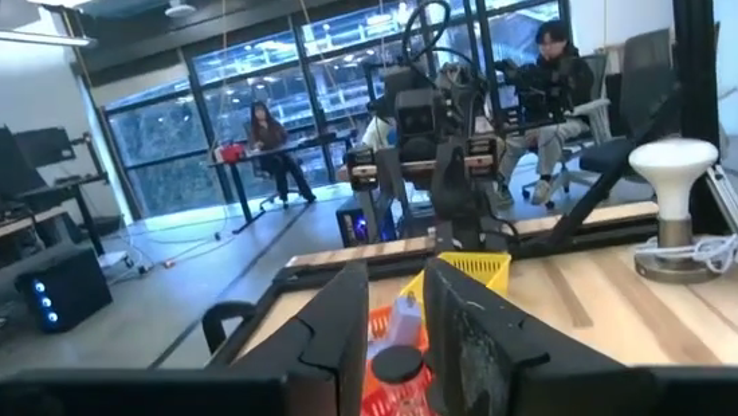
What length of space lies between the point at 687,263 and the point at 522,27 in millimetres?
3777

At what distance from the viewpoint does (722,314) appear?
19.51 inches

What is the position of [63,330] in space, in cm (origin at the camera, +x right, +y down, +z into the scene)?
(-220.1, 88.6, 307.2)

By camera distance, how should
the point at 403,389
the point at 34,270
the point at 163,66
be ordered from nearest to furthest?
the point at 403,389, the point at 34,270, the point at 163,66

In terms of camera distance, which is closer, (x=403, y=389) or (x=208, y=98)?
(x=403, y=389)

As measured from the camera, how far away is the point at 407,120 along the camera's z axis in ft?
1.748

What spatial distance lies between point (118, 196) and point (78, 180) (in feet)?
3.269

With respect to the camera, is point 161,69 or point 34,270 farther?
point 161,69

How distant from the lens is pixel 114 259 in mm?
3988

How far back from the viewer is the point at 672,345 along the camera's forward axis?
1.532 ft

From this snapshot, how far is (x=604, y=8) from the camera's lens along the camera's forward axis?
11.360ft

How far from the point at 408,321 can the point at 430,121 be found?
0.238 metres

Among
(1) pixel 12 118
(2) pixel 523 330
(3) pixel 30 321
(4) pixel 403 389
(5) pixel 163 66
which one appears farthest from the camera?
(5) pixel 163 66

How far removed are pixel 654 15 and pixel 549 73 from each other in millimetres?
1913

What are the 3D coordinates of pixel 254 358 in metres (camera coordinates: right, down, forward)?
(-0.016, 0.021, 0.060)

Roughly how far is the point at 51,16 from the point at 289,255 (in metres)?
3.468

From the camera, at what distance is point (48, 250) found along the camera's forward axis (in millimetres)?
3385

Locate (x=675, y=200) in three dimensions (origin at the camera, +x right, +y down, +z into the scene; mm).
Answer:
(400, -10, 570)

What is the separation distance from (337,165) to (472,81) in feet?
12.075

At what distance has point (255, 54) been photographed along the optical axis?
4.414m

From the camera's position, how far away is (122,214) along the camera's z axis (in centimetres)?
479.5

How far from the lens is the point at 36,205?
3.504 metres

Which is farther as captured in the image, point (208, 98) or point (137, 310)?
point (208, 98)
